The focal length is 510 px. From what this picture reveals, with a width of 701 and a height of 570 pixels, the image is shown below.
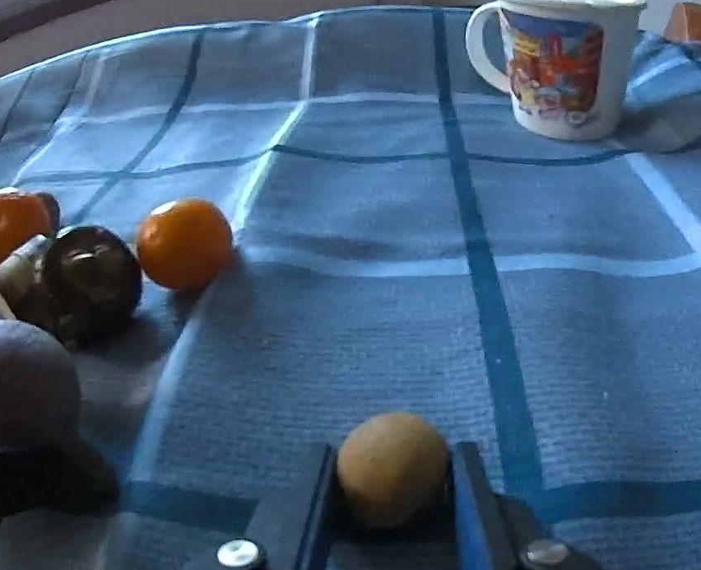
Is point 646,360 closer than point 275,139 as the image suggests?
Yes

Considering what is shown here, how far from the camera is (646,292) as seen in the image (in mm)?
169

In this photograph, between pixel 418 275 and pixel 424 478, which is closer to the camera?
pixel 424 478

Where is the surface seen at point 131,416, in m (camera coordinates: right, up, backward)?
(-0.069, -0.039, -0.142)

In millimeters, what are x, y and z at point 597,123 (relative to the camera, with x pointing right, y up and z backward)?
(154, 106, -282)

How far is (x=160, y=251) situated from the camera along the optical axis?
17.6 cm

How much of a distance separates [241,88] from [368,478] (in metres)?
0.351

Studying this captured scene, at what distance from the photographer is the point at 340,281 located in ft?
0.618

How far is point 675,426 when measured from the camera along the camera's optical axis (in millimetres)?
122

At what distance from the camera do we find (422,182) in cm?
24.9

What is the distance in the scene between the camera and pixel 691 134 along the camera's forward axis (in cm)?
24.5

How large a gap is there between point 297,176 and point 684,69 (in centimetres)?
28.8

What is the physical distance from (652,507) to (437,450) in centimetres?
6.2

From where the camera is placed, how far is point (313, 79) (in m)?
0.370

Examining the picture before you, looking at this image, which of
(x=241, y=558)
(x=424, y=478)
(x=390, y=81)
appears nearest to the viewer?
(x=241, y=558)

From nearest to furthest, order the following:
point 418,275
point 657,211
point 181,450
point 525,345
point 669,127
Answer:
point 181,450 < point 525,345 < point 418,275 < point 657,211 < point 669,127

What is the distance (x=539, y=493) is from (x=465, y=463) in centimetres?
2.7

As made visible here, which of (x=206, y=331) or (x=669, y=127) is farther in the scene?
(x=669, y=127)

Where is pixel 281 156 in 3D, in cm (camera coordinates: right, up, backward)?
(-3.8, 7.1, -27.0)

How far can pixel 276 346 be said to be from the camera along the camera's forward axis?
0.161m

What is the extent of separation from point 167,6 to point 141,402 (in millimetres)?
1616

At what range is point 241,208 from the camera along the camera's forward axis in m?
0.227

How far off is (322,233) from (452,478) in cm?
13.0
